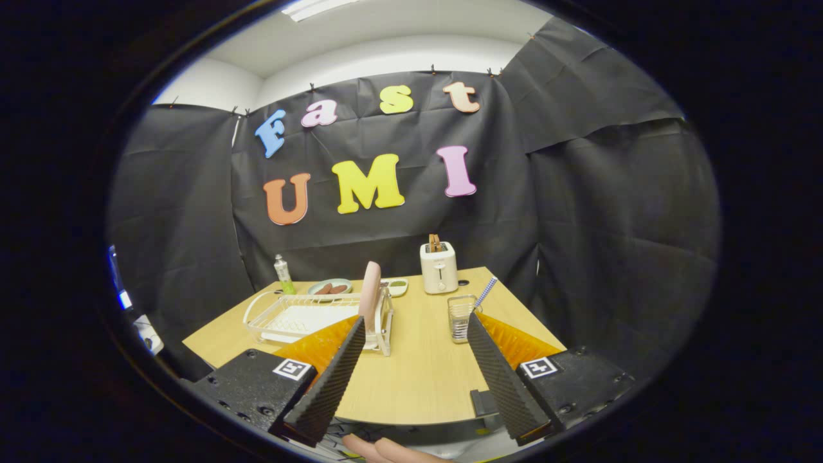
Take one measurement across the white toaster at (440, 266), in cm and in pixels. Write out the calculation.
True size ~ 12.0 cm
Edges: (421, 269), (455, 265)
Apparent size = sqrt((455 - 421)**2 + (269 - 265)**2) = 34 px
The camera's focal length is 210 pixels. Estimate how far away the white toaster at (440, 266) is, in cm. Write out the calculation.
Distance = focal length * true size / apparent size = 210 * 12.0 / 34 = 74.1 cm
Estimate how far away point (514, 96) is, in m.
0.85
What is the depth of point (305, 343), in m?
0.09
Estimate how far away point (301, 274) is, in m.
1.02
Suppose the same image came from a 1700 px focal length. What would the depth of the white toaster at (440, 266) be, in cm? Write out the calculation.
Distance = focal length * true size / apparent size = 1700 * 12.0 / 34 = 600.0 cm
